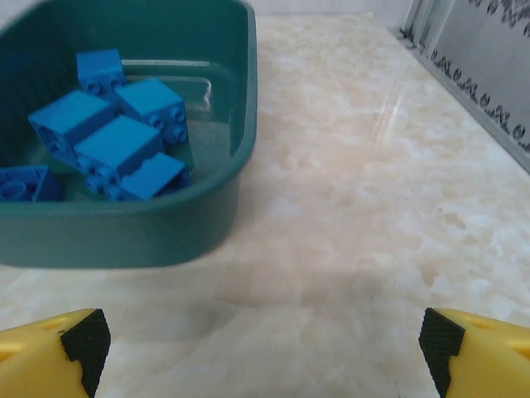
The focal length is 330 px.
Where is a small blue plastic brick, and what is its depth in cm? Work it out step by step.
Position in the image: (147, 101)
Endpoints: (127, 85), (187, 131)
Apparent size = sqrt((187 - 127)^2 + (131 - 85)^2) = 76 px
Physical size ≈ 5.2 cm
Depth = focal length * physical size / apparent size = 330 * 5.2 / 76 = 22.6 cm
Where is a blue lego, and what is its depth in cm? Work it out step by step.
Position in the image: (65, 122)
Endpoints: (48, 149), (87, 95)
Apparent size = sqrt((87 - 48)^2 + (149 - 95)^2) = 67 px
Physical size ≈ 4.4 cm
Depth = focal length * physical size / apparent size = 330 * 4.4 / 67 = 21.7 cm
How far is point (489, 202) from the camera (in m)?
0.22
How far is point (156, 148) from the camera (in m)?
0.20
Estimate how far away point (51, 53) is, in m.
0.25
